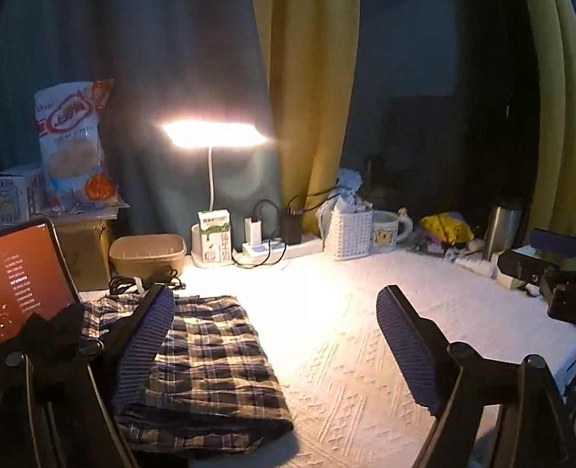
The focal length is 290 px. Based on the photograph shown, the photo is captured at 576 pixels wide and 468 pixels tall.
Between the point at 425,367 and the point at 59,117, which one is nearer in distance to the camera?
the point at 425,367

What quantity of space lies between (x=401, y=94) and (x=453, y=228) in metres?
0.508

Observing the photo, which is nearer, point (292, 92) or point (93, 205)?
point (93, 205)

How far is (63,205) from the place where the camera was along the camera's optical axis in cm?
45.3

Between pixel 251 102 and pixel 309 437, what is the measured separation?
53.2 centimetres

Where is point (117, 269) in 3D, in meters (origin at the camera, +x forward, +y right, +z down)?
(0.507, -0.335, 0.076)

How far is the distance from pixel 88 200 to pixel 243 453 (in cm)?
51.9

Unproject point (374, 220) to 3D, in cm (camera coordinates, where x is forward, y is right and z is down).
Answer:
(68.5, 20.8, -3.0)

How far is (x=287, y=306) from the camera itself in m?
0.498

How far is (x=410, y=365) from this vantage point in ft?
0.275

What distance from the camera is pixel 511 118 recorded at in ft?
2.640

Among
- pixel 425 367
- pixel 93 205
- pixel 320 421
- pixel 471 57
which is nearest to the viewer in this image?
pixel 425 367

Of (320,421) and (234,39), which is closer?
(320,421)

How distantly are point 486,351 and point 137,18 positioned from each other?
86.4 centimetres

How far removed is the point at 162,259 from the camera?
528 millimetres

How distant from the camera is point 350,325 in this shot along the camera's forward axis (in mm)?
450

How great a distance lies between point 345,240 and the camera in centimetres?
64.4

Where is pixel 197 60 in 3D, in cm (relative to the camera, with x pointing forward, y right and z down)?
(47.0, -17.3, -33.2)

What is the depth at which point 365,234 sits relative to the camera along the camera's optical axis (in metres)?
0.656

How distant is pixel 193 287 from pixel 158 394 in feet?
1.005

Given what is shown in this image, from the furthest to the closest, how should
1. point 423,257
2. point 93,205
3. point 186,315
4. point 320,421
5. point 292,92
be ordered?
1. point 423,257
2. point 292,92
3. point 93,205
4. point 186,315
5. point 320,421

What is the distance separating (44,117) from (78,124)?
0.324ft

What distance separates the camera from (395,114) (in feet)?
2.911
